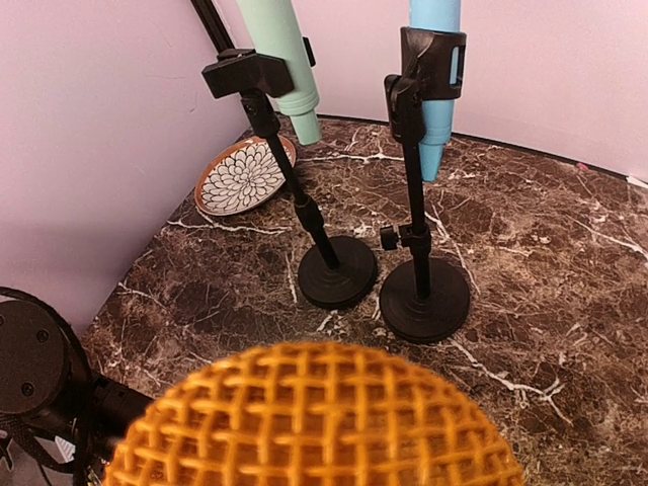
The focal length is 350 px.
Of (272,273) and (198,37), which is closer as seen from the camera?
(272,273)

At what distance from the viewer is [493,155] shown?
0.507m

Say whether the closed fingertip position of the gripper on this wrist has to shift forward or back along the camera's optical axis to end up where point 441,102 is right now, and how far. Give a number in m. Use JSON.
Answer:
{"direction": "forward", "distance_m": 0.110}

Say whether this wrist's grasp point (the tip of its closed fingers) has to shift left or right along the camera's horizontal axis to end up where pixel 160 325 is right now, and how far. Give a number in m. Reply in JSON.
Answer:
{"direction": "left", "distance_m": 0.249}

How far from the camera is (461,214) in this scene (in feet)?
1.524

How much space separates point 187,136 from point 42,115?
332 mm

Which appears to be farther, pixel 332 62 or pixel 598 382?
pixel 332 62

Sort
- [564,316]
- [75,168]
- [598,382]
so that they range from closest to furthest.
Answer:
[598,382] → [564,316] → [75,168]

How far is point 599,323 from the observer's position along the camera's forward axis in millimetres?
310

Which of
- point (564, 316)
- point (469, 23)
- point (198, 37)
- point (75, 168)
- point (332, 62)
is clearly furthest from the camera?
point (198, 37)

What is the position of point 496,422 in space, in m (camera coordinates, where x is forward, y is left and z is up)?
(0.074, -0.047, -0.047)

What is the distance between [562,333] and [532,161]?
0.288m

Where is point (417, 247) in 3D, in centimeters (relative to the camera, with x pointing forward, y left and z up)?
(30.4, -9.3, -0.3)

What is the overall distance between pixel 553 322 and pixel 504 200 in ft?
0.638

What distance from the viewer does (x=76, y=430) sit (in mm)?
146

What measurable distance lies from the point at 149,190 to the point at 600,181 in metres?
0.838

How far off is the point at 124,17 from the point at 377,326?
690 mm

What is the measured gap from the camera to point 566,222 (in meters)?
0.398

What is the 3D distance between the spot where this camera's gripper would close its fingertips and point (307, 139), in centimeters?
21.9

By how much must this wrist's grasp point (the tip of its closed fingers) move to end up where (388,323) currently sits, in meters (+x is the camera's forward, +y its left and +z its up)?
(0.304, -0.087, -0.042)

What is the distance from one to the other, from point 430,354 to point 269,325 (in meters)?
0.213

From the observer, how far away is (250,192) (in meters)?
0.619

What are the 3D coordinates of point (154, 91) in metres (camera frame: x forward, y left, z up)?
(0.608, 0.325, 0.309)

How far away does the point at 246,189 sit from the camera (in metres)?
0.626

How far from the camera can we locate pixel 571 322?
327 millimetres

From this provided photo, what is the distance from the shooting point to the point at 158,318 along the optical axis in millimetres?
525

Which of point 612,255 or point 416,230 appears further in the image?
point 612,255
